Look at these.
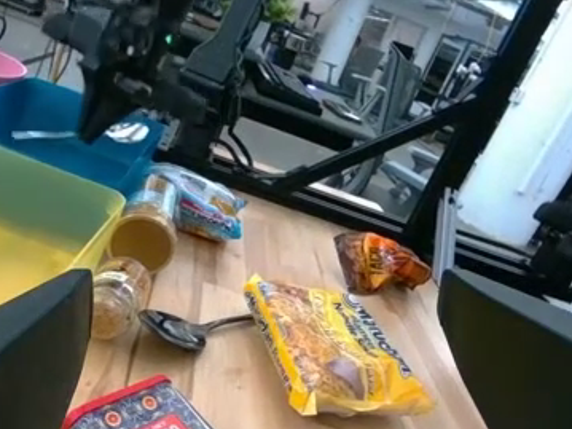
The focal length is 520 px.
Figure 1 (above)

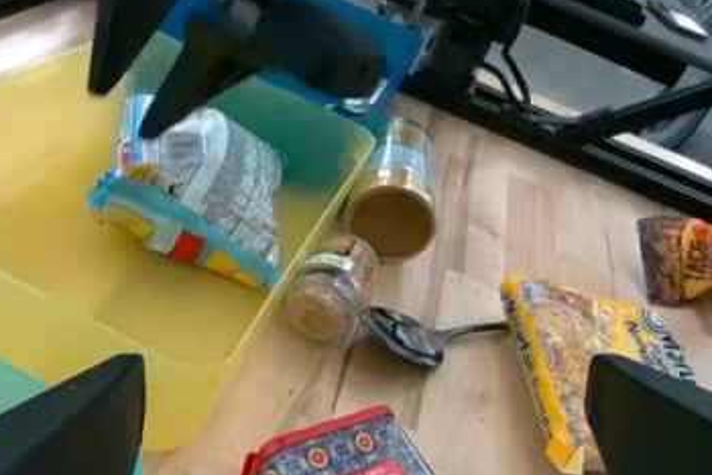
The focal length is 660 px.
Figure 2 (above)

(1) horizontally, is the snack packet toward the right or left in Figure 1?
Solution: right
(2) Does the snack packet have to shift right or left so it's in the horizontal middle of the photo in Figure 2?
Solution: right
